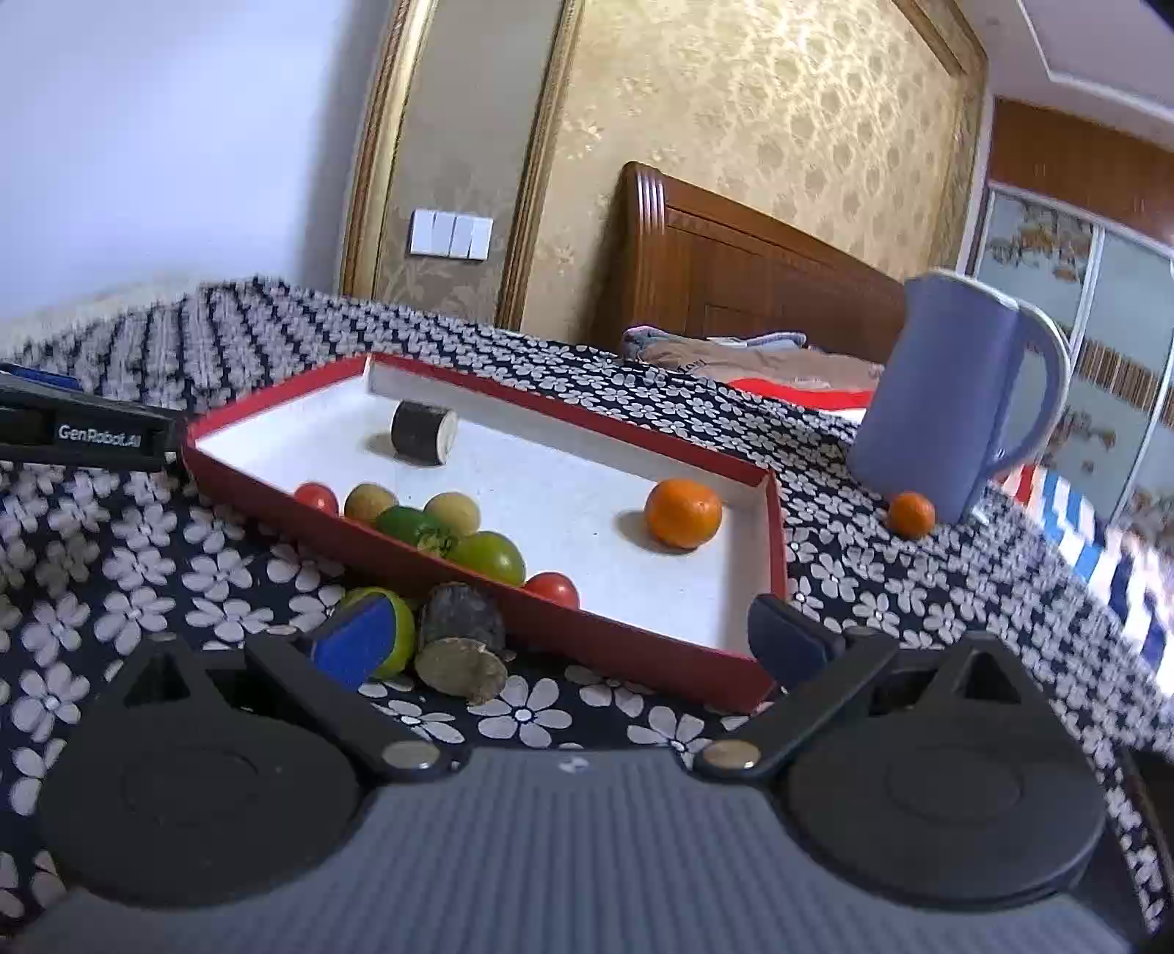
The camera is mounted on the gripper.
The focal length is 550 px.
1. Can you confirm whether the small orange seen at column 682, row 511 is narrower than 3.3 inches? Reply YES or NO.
YES
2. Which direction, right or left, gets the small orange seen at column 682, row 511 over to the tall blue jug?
right
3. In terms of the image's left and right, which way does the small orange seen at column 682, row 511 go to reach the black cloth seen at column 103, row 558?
left
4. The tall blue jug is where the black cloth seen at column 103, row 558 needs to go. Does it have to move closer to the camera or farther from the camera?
farther
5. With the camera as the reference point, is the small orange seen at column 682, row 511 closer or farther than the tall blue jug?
closer
